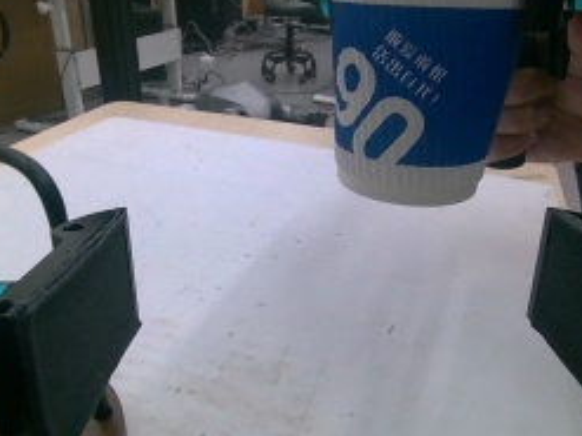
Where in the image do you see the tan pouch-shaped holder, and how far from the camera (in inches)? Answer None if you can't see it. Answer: None
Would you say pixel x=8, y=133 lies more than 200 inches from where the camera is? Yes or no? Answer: No.
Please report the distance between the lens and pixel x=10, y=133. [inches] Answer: About 89.1 inches.
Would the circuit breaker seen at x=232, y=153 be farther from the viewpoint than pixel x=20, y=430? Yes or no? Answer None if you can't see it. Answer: None
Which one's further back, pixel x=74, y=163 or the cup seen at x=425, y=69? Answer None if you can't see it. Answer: Pixel x=74, y=163.
